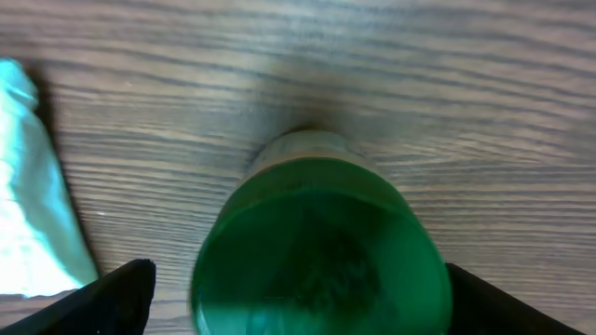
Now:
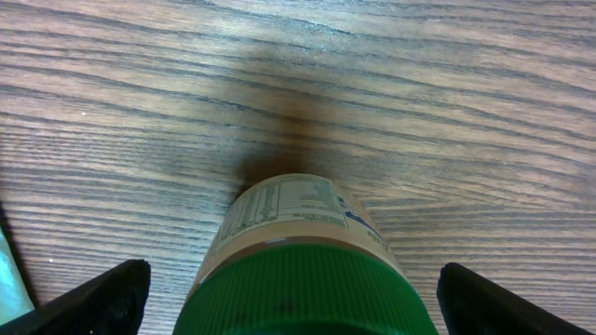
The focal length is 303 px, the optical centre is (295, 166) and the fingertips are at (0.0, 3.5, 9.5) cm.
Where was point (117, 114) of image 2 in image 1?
[157, 84]
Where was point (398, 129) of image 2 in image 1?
[398, 91]
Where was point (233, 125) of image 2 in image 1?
[254, 91]
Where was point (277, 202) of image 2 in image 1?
[291, 144]
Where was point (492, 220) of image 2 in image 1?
[489, 174]
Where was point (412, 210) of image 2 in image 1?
[414, 166]
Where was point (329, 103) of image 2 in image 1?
[336, 69]
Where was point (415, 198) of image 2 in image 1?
[416, 154]
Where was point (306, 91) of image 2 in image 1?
[317, 59]
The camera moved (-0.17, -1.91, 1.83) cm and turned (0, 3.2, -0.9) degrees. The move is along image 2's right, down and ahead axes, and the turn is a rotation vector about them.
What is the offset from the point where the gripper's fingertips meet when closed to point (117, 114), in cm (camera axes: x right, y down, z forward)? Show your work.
In image 1: (157, 84)
Lens distortion: small
Corrected for the turn = (157, 84) rotated by (0, -3.2, 0.9) degrees = (137, 79)
Parallax in y = 79 − 114 = -35 px
Pixels from centre = 79 − 166 = -87 px
Depth = (focal length × move down − pixels from centre × move ahead) / parallax = (303 × (-1.91) − (-87) × 1.83) / (-35) = (-578.73 − (-159.21)) / (-35) = -419.52 / (-35) = 12.0 cm
Right of the camera = (x − centre x) × depth / focal length = (117 − 295) × 12.0 / 303 = -7.0 cm
Down from the camera = (y − centre y) × depth / focal length = (114 − 166) × 12.0 / 303 = -2.1 cm
From the fingertips = (right, down, depth) − fingertips = (-7.0, -2.1, 12.0) − (0.0, 3.5, 9.5) = (-7.0, -5.6, 2.5) cm
Would the fingertips close on that exact spot? no
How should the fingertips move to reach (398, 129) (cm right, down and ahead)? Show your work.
In image 1: (398, 91)
Lens distortion: small
Corrected for the turn = (398, 91) rotated by (0, -3.2, 0.9) degrees = (381, 94)
Parallax in y = 94 − 129 = -35 px
Pixels from centre = 94 − 166 = -72 px
Depth = (focal length × move down − pixels from centre × move ahead) / parallax = (303 × (-1.91) − (-72) × 1.83) / (-35) = (-578.73 − (-131.76)) / (-35) = -446.97 / (-35) = 12.8 cm
Right of the camera = (x − centre x) × depth / focal length = (398 − 295) × 12.8 / 303 = 4.4 cm
Down from the camera = (y − centre y) × depth / focal length = (129 − 166) × 12.8 / 303 = -1.6 cm
From the fingertips = (right, down, depth) − fingertips = (4.4, -1.6, 12.8) − (0.0, 3.5, 9.5) = (4.4, -5.1, 3.3) cm
Would the fingertips close on that exact spot? no
